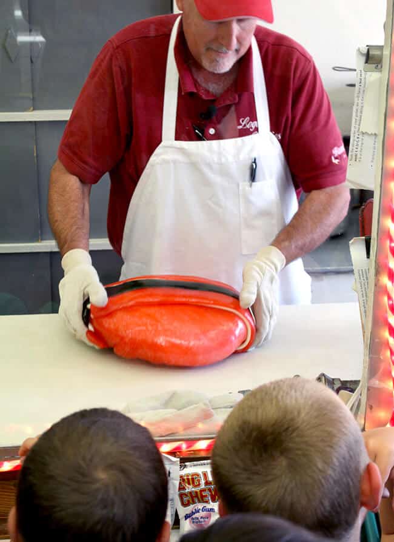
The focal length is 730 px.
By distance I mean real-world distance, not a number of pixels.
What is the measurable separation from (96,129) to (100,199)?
77 cm

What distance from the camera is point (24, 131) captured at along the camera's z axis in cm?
255

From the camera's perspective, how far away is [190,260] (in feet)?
6.34

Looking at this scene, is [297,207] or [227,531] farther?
[297,207]

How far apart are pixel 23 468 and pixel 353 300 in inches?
87.9

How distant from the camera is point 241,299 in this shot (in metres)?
1.55

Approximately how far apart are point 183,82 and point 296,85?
290 millimetres

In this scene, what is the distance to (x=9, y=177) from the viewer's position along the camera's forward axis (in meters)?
2.64

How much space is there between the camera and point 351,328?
1.68 metres

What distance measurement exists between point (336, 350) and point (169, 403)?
42cm

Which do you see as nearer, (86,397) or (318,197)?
(86,397)

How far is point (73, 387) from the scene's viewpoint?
142 centimetres

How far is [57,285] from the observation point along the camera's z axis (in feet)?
9.18

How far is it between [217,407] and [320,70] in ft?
5.34

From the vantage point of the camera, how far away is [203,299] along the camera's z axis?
1.53 metres

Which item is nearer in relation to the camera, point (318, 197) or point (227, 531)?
point (227, 531)

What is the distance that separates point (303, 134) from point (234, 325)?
64cm

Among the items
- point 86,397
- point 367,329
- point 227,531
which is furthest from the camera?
point 86,397

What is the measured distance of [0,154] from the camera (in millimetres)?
2613

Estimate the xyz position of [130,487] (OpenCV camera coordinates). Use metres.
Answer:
(-0.06, 0.20, 0.67)

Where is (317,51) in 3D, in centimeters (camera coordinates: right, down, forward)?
(42, -77, 256)

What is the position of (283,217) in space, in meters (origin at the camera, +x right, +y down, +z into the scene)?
(0.24, -0.15, 2.00)

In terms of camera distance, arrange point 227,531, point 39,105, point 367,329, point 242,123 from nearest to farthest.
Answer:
point 227,531 < point 367,329 < point 242,123 < point 39,105
